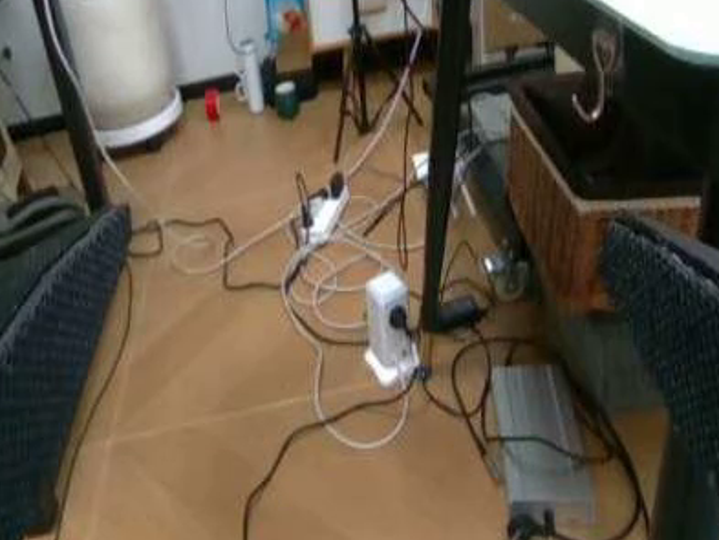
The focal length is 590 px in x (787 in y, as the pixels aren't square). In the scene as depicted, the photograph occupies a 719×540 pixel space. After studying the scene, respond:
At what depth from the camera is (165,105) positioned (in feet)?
7.562

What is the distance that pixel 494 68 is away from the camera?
6.685 ft

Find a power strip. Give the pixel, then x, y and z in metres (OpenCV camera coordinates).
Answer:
(388,321), at (0.059, 0.076, 1.236)

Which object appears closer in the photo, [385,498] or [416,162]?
[385,498]

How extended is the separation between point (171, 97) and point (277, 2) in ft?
1.724

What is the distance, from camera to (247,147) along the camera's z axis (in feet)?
7.248

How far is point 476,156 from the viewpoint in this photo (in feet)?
5.386

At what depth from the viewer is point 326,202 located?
1776mm

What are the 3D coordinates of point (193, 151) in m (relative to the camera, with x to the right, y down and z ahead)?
(-0.650, -0.351, 2.255)

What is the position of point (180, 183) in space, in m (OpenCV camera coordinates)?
(-0.641, -0.233, 2.066)

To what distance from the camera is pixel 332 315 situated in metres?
1.475

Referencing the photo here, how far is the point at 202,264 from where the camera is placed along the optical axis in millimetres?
1700

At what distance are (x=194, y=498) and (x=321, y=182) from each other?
1003 mm

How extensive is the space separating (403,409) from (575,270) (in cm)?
39.6

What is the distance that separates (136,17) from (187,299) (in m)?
0.983

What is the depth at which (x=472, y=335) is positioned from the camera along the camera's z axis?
136.8cm

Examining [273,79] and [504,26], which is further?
[273,79]

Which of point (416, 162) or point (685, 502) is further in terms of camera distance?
point (416, 162)
